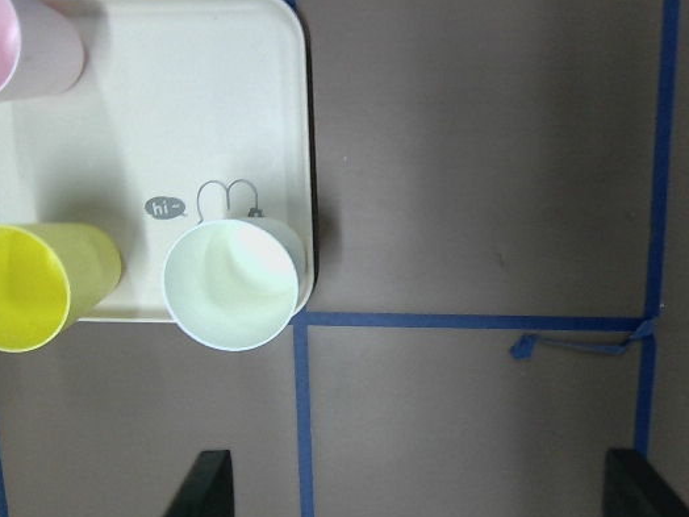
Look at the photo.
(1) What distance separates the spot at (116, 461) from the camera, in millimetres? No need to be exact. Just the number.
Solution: 472
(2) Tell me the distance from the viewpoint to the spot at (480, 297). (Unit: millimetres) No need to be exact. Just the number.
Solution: 416
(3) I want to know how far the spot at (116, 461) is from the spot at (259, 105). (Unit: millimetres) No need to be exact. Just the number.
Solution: 286
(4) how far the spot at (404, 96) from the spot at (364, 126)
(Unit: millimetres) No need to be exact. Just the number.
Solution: 32
